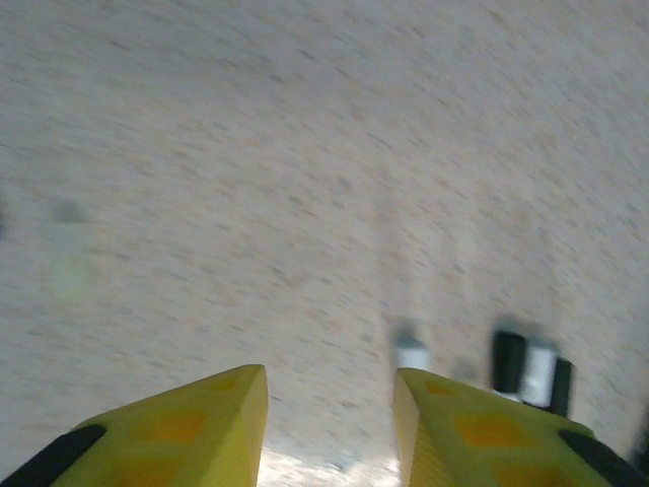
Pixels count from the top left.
Q: How far away from the viewer does the spot at (99, 328) sit?
A: 196 millimetres.
Q: How far away from the viewer does the spot at (426, 442) sit?
A: 65 millimetres.
Q: How far away from the viewer does the spot at (387, 418) sit?
A: 219 millimetres.
Q: How far away from the viewer does the spot at (389, 186) sit?
A: 208 millimetres.
Q: How far away from the viewer does the spot at (638, 153) sit?
A: 225 millimetres.
Q: How far away from the viewer does the spot at (176, 130) sit?
A: 193 millimetres.
